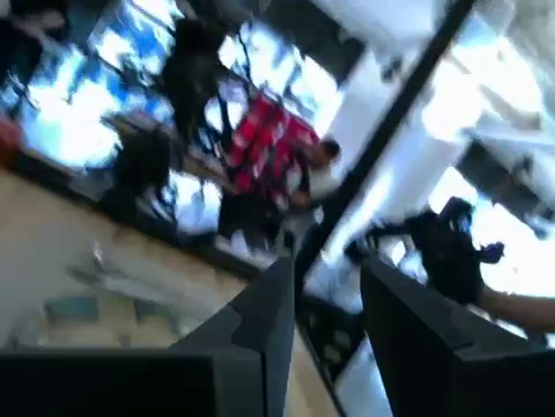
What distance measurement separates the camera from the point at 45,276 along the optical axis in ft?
1.296

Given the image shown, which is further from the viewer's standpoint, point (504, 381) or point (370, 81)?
point (370, 81)

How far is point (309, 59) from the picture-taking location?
2.939 m

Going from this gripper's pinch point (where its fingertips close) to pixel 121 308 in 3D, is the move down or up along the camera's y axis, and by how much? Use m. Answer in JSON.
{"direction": "down", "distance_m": 0.089}

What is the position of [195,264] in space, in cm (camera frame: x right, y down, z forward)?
(-13.5, 9.4, 63.2)

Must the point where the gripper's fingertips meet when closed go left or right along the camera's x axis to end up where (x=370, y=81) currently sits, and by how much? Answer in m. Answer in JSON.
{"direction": "right", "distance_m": 0.737}

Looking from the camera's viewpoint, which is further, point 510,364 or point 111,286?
point 111,286

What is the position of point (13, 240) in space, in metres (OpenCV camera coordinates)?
(-0.285, 0.035, 0.418)

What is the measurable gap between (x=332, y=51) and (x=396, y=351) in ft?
10.432

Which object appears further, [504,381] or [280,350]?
[280,350]

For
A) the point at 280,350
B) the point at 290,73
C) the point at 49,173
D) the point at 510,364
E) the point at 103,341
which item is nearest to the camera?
the point at 510,364

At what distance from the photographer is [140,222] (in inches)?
25.80

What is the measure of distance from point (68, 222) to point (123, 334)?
0.215 meters

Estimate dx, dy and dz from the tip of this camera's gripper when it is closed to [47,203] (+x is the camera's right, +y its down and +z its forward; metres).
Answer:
(-0.335, -0.027, 0.428)

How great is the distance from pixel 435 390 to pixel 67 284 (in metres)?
0.424

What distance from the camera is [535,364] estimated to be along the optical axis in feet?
0.128

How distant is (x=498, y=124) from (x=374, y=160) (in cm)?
317.3

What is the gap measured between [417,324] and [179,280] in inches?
20.41

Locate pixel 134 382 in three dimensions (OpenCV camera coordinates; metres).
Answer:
(-0.013, 0.016, 0.035)

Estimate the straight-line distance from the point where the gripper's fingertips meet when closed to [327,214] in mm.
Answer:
634

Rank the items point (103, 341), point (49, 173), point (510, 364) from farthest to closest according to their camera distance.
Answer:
point (49, 173) > point (103, 341) > point (510, 364)

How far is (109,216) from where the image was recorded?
61.3 cm

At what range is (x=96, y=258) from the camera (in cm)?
47.7

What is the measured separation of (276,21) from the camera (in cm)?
285.1

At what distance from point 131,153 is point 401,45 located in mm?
2882

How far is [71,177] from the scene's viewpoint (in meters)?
0.657

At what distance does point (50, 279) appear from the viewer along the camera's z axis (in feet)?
1.298
